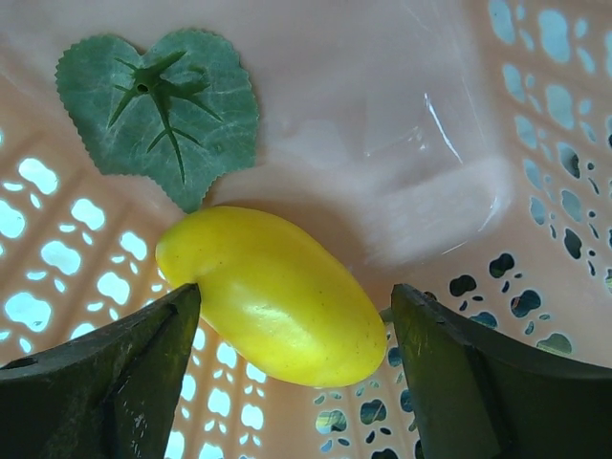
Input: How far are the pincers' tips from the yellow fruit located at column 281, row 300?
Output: 0.010 m, roughly.
